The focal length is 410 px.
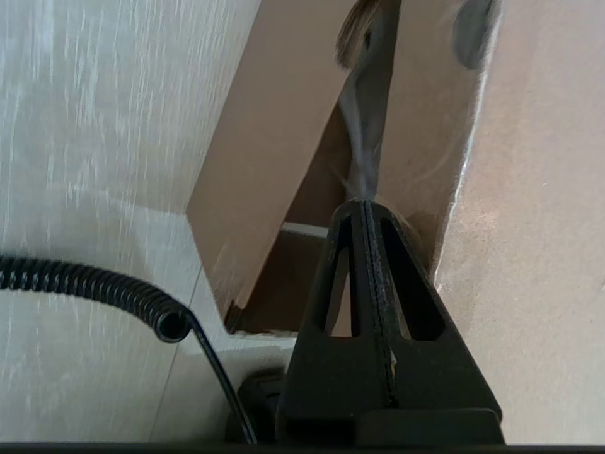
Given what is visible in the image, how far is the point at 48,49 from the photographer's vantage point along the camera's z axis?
260mm

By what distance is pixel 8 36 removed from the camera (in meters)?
0.249

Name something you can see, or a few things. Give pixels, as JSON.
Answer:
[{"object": "box wall", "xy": [258, 157]}]

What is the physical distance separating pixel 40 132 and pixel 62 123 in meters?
0.014

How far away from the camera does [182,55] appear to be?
0.923 ft

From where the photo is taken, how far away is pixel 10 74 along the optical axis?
0.257m

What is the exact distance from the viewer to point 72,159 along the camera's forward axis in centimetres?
27.5

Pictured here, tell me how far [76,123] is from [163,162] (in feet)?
0.205

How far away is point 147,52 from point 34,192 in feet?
0.382

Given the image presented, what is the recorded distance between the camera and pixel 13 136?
269 millimetres

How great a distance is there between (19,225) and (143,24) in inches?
5.98

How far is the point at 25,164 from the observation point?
10.67 inches

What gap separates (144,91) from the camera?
0.940 feet

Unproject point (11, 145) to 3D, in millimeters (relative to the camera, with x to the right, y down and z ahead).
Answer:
(-183, -52, 269)

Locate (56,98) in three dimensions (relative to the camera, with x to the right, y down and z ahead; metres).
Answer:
(-0.157, -0.082, 0.271)
